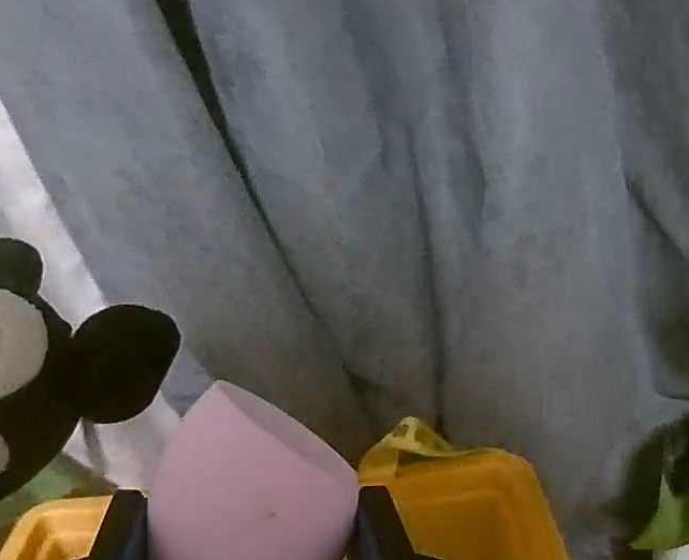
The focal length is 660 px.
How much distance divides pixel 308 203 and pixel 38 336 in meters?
0.20

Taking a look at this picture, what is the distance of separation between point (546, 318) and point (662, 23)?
177 millimetres

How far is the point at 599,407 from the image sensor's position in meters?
0.35

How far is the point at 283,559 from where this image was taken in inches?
3.96

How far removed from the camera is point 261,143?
318 millimetres

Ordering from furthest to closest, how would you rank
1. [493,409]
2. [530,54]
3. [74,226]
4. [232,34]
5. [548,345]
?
1. [74,226]
2. [493,409]
3. [548,345]
4. [232,34]
5. [530,54]

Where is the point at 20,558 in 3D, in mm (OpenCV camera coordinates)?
(-175, 153, 310)

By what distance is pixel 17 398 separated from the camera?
141 mm

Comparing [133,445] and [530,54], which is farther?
[133,445]

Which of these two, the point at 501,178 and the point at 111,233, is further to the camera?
the point at 111,233

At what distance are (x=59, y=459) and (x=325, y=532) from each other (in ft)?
1.13

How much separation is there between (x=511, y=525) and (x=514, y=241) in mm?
140

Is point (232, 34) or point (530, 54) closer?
point (530, 54)

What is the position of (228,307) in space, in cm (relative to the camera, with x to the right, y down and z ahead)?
(-6.1, 1.4, 34.4)

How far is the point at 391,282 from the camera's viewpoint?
364 millimetres

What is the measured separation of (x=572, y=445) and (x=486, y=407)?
60mm

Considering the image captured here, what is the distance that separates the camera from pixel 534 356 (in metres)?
0.33

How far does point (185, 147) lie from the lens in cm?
30.0

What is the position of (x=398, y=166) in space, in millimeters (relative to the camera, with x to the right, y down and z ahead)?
(29, -60, 347)

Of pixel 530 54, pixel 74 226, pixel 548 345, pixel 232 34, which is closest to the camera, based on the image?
pixel 530 54

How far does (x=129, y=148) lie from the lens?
0.994 feet

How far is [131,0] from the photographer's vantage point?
269mm

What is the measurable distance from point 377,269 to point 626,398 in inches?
6.59
